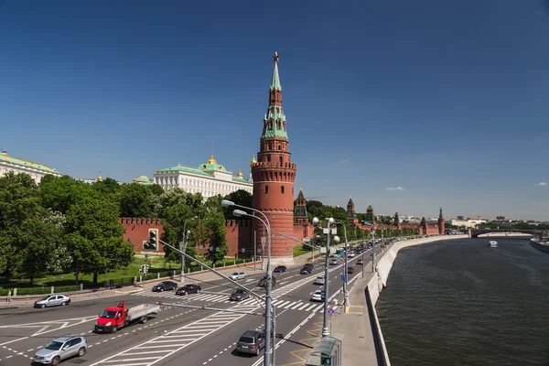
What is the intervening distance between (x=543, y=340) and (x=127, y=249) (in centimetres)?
4298

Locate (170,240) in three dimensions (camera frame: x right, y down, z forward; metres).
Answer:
(-15.11, 8.32, 56.25)

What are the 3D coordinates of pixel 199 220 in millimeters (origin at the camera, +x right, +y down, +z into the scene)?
(-11401, 5805, 59125)

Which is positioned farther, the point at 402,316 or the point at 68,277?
the point at 68,277

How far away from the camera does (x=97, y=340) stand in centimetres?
2556

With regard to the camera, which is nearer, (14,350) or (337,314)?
(14,350)

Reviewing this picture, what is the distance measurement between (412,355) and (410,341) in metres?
3.34

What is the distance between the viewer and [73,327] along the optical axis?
93.2 ft

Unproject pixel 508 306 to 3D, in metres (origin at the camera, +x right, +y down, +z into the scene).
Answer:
(28.32, 15.02, 46.84)

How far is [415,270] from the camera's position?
79750 mm

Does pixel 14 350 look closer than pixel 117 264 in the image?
Yes

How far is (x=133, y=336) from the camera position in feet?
87.5

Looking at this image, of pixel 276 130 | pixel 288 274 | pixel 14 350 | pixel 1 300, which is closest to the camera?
pixel 14 350

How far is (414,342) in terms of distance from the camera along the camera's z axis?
1291 inches

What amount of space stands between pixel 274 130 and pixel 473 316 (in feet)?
143

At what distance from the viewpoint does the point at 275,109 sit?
234 feet

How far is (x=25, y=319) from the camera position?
30359 mm

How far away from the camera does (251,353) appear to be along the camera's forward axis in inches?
897

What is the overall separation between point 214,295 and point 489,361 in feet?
84.4

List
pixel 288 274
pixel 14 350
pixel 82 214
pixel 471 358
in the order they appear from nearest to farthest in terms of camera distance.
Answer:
pixel 14 350
pixel 471 358
pixel 82 214
pixel 288 274

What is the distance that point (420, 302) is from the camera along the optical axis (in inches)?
1912

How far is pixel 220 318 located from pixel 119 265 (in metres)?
18.6

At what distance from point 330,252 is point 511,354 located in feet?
63.9
